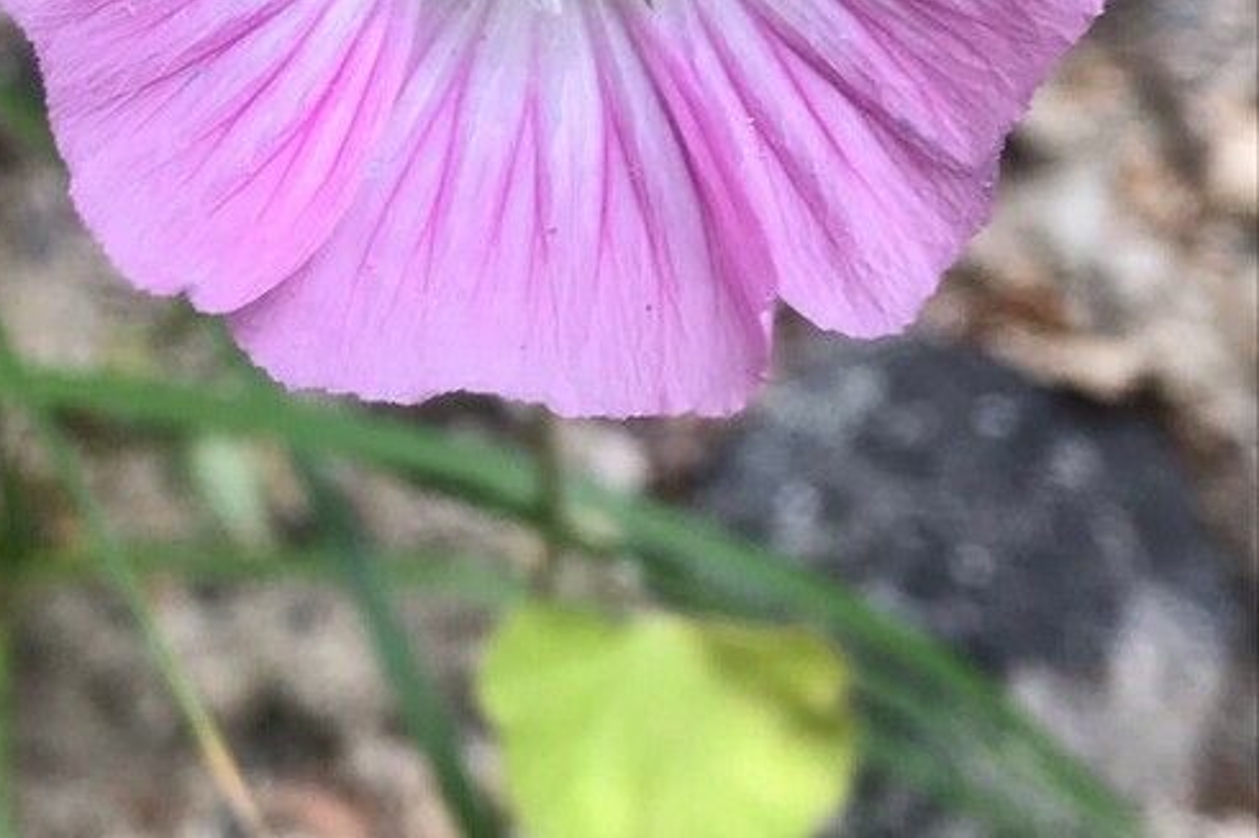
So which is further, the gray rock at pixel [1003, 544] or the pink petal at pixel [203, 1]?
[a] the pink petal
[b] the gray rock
[b] the gray rock
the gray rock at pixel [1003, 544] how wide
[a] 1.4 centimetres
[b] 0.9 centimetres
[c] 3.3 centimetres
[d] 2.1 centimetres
[c] 3.3 centimetres
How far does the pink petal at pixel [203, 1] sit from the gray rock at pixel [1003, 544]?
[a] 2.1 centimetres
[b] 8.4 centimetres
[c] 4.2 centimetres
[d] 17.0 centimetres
[b] 8.4 centimetres
